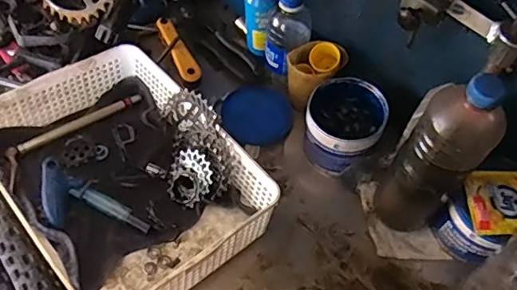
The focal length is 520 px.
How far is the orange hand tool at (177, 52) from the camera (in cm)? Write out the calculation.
Edges: (160, 17), (194, 83)
Real size parallel to the image plane ≈ 11.3 cm
Apparent size = √((194 − 160)² + (83 − 17)²) = 74 px
Distance from the camera = focal length × real size / apparent size = 520 × 11.3 / 74 = 79.4 cm
